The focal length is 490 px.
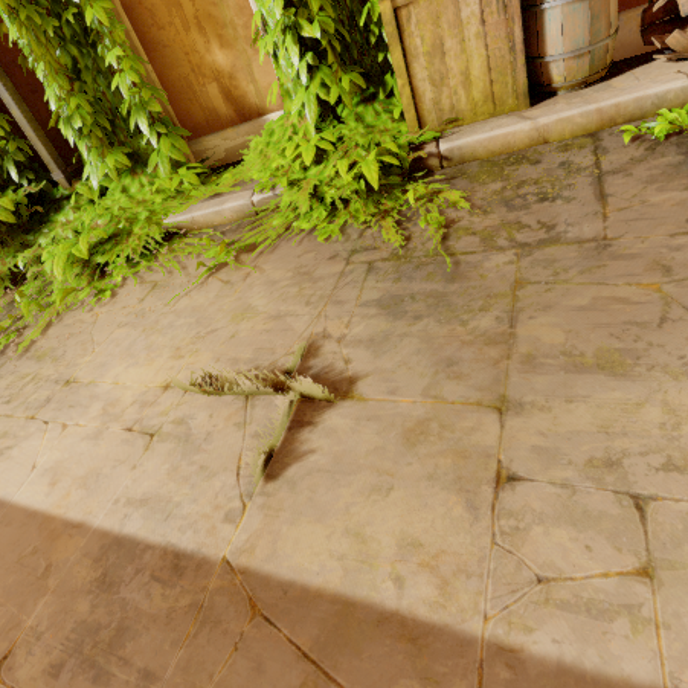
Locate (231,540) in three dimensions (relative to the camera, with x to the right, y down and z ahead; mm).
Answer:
(-411, 694, 1771)

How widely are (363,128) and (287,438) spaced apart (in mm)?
2728

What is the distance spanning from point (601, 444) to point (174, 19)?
4632 mm

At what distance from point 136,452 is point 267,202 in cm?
232

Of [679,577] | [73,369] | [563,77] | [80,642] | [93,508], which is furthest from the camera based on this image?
[563,77]

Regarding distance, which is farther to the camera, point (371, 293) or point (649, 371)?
point (371, 293)

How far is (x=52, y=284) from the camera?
4053 millimetres

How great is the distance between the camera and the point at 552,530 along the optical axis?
151 centimetres

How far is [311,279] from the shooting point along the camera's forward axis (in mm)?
2918

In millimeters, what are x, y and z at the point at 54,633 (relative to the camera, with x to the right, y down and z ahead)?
(-1013, 1000, 1696)

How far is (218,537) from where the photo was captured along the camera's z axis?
5.89 ft

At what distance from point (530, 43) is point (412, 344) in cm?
255

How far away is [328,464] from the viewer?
6.21ft

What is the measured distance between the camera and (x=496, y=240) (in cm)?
265

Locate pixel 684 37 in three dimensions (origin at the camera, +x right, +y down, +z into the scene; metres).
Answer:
(2.11, -1.93, 3.11)

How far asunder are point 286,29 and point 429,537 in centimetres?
374

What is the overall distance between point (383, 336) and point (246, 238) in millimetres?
1792

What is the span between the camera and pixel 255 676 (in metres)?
1.43

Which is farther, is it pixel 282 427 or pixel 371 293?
pixel 371 293

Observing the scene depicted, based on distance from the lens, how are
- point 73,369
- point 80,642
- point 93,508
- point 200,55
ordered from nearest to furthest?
point 80,642 < point 93,508 < point 73,369 < point 200,55

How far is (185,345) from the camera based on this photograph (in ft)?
9.19

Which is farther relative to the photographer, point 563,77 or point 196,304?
point 563,77

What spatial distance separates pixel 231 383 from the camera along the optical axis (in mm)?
2322
